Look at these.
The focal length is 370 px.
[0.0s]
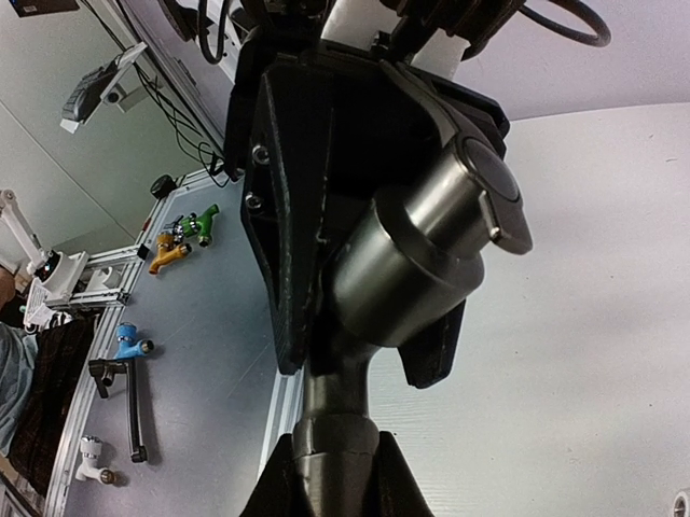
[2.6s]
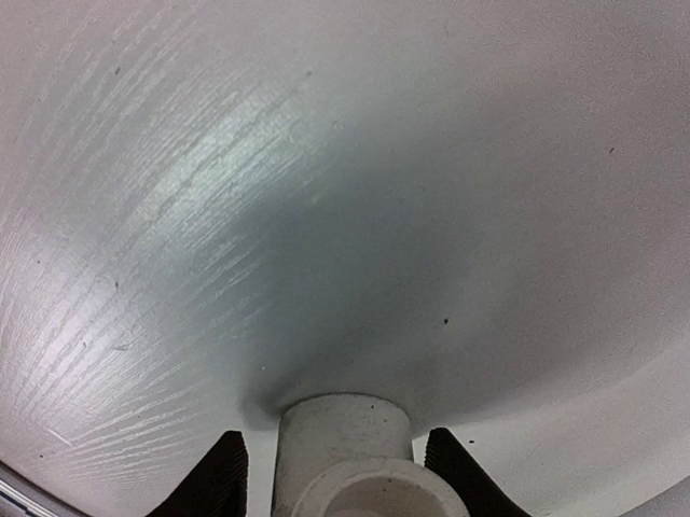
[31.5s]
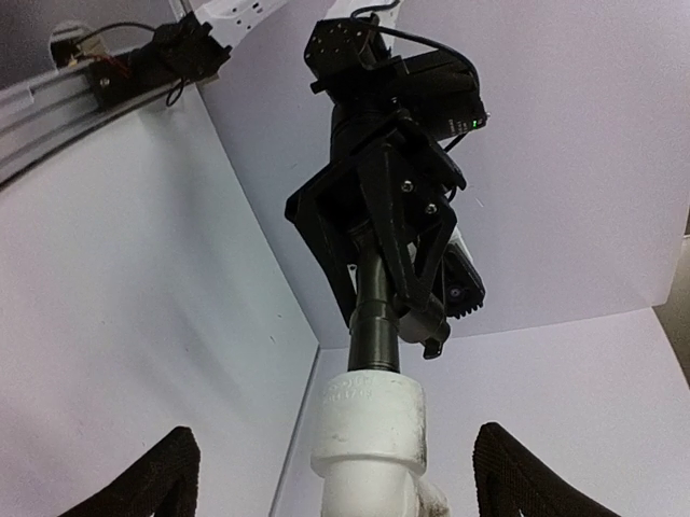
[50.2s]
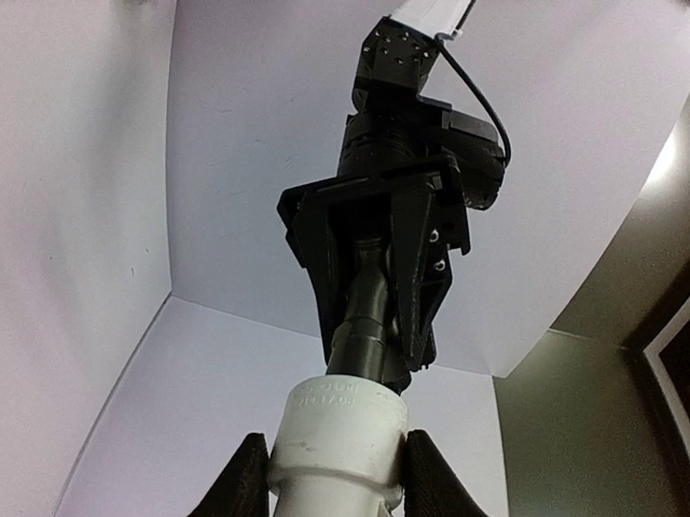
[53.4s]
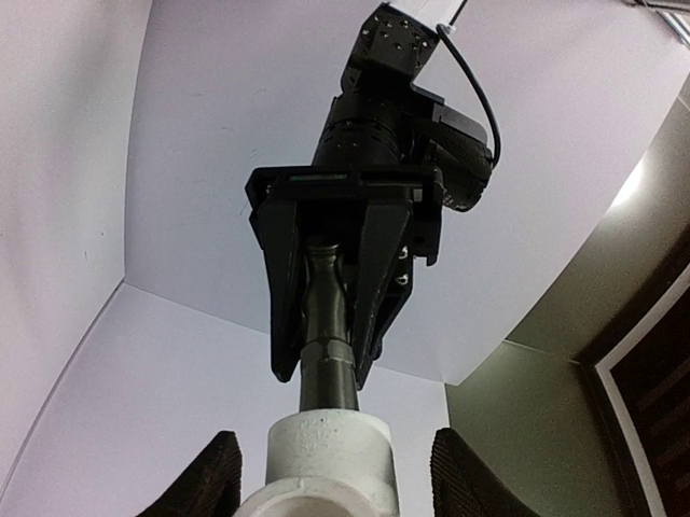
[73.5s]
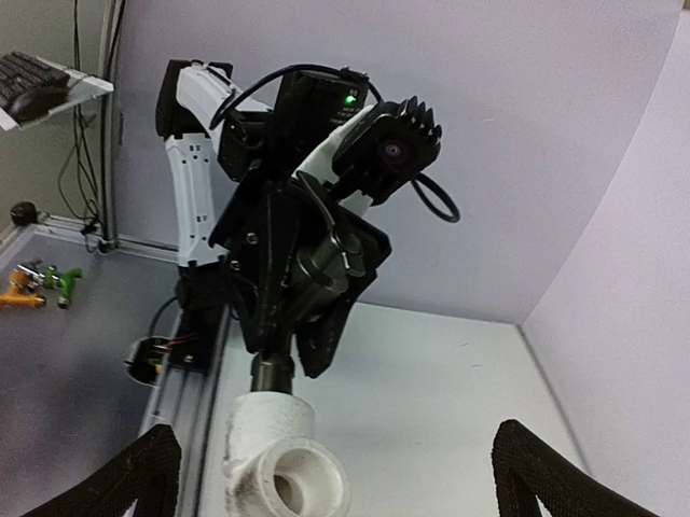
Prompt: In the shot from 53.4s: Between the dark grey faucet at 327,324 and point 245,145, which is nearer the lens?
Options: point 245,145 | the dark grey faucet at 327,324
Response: the dark grey faucet at 327,324

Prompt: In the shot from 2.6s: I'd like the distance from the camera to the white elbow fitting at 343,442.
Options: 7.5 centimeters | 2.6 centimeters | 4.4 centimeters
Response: 7.5 centimeters

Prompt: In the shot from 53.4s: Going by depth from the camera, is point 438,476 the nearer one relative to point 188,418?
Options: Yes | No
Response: Yes

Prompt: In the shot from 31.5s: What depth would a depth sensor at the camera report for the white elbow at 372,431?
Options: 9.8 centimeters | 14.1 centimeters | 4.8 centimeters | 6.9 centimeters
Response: 9.8 centimeters

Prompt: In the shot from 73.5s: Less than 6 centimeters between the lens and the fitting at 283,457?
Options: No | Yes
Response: No

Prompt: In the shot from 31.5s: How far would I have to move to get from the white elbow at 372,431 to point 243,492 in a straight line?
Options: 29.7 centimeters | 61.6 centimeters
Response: 61.6 centimeters

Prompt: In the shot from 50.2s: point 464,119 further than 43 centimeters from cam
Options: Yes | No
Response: No

